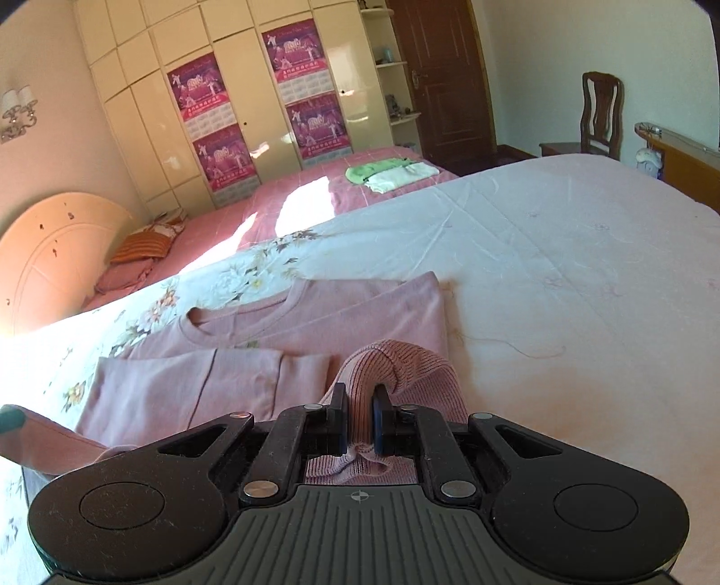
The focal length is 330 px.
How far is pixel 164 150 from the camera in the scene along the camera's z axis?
2.040 m

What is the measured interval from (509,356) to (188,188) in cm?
269.9

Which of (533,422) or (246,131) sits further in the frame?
(246,131)

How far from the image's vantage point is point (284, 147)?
2284mm

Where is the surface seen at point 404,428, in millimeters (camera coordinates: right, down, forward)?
(13, 35, 96)

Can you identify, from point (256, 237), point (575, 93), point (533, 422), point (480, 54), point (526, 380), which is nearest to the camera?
point (533, 422)

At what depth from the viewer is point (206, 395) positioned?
1.078 feet

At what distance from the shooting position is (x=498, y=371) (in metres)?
0.264

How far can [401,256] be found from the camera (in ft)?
1.427

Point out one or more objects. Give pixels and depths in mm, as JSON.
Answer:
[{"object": "wooden chair", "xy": [600, 112], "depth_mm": 1496}, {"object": "pink cover", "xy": [292, 198], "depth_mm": 1548}, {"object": "sweater", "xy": [279, 328], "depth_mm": 386}, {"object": "brown door", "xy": [440, 75], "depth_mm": 2478}]

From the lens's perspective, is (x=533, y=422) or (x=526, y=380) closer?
(x=533, y=422)

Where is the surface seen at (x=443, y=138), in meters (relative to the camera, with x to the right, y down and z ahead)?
(0.803, -1.672, 2.858)

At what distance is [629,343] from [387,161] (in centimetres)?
153.5

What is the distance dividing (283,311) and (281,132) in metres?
2.302

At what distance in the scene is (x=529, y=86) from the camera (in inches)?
84.21

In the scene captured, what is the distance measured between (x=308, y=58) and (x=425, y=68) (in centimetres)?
116.1

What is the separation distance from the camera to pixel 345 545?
4.4 centimetres

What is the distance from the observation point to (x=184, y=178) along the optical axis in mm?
2224
